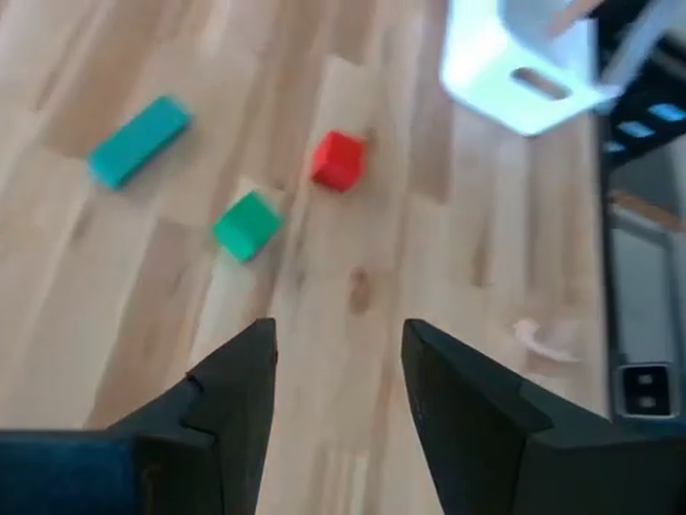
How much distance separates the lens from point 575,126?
531mm

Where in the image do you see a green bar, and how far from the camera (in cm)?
[139,140], 28.9 cm

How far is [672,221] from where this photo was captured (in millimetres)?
2311

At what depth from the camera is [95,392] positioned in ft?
0.823

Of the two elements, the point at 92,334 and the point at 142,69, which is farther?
the point at 142,69

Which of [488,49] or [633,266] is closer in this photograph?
[488,49]

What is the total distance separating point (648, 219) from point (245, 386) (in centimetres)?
257.7

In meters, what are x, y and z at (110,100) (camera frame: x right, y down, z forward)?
(-0.158, -0.107, 0.302)

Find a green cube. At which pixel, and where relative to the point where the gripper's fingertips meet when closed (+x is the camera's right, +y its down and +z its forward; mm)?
(247,226), offset (-61, -40, 179)

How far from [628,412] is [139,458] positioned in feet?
1.533

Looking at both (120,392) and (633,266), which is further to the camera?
(633,266)

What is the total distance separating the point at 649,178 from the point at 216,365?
2.673 m

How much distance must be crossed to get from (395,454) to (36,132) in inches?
12.51

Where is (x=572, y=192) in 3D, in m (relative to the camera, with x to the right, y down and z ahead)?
(0.234, -0.067, 0.494)

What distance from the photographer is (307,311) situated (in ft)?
1.063

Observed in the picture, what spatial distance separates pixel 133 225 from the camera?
0.939ft

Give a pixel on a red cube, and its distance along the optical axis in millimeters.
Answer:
(336, 159), 335 millimeters

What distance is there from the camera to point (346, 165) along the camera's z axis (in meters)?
0.338

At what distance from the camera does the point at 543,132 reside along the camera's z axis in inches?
19.72

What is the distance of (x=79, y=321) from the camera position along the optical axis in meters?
0.257
